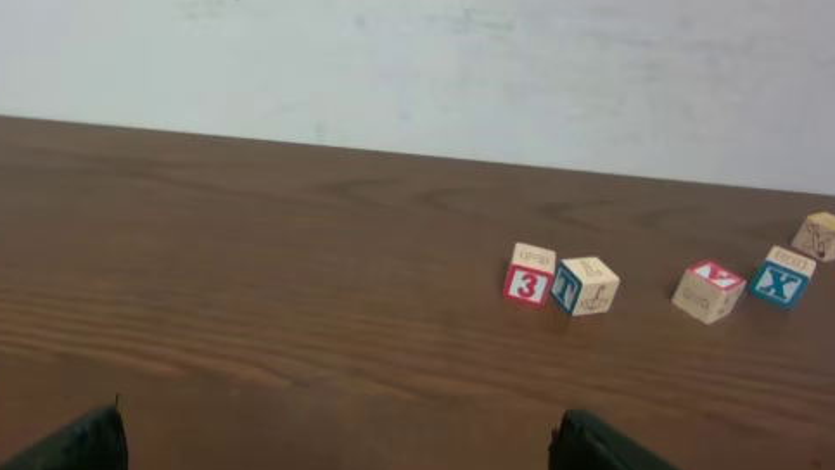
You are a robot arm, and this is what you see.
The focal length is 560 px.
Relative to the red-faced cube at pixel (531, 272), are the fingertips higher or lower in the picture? Lower.
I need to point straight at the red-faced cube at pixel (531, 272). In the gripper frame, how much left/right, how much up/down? 13.2 centimeters right, then 11.9 centimeters down.
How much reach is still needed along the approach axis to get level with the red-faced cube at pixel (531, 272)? 26.7 centimeters.
